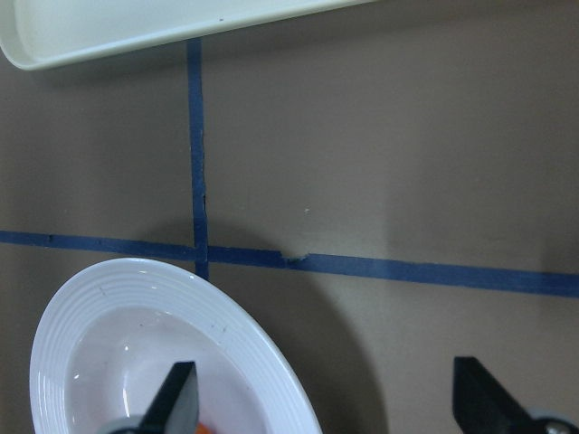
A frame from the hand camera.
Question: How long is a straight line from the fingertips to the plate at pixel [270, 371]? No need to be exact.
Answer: Roughly 5 centimetres

